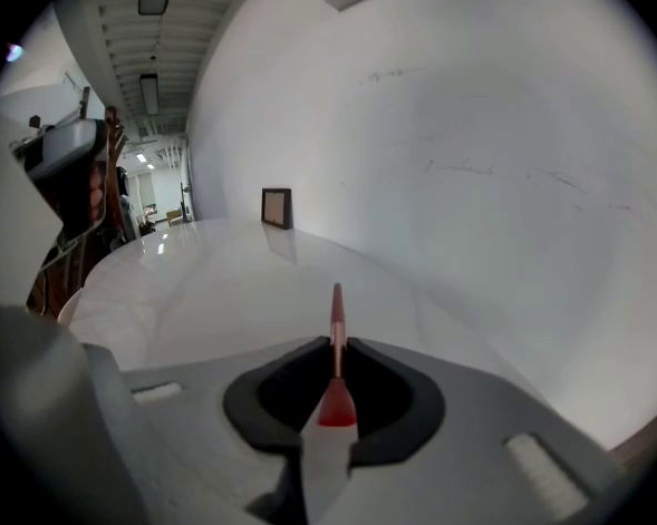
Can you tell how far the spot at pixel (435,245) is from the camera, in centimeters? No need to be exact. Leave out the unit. 24
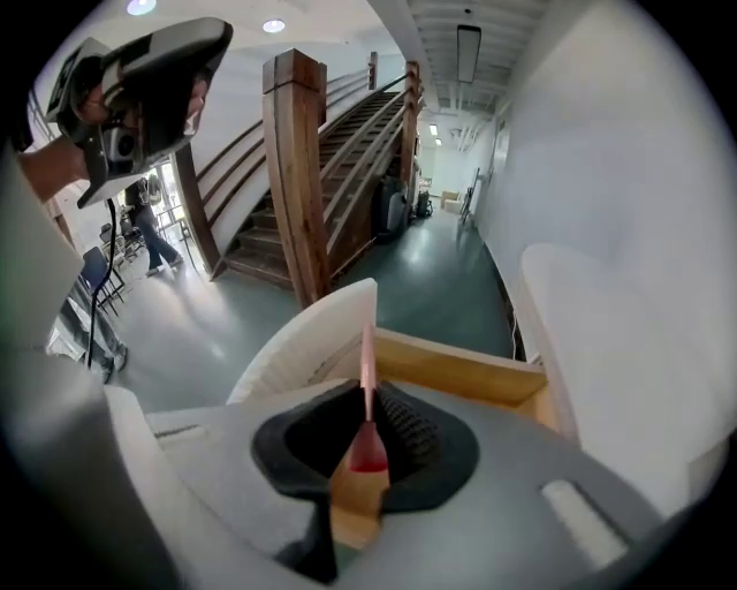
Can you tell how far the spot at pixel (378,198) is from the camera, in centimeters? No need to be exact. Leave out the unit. 176
